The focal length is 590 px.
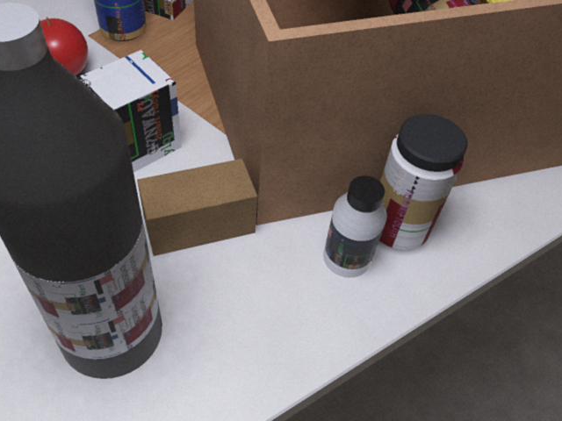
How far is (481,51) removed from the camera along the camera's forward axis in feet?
1.60

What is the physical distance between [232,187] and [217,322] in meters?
0.12

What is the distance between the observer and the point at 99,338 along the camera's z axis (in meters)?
0.42

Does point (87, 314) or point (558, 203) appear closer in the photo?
point (87, 314)

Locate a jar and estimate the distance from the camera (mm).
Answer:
(420, 178), 495 mm

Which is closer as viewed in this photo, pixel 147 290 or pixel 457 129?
pixel 147 290

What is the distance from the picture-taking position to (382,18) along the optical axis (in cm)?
44.1

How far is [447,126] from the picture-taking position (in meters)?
0.51

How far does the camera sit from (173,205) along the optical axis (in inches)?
20.56

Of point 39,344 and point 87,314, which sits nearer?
point 87,314

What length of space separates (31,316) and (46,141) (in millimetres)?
277

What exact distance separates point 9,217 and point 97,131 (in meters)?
0.07

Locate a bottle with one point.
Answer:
(62, 196)

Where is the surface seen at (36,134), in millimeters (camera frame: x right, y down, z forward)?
(-120, -37, 285)

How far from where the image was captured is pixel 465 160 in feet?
1.99

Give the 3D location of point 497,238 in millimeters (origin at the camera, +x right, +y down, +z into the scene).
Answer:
(219, 28, 601)

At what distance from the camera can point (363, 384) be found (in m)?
1.47

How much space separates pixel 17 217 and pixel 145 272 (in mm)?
123

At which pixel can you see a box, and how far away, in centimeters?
(198, 206), 52.4 centimeters

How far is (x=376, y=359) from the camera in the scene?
53.1cm
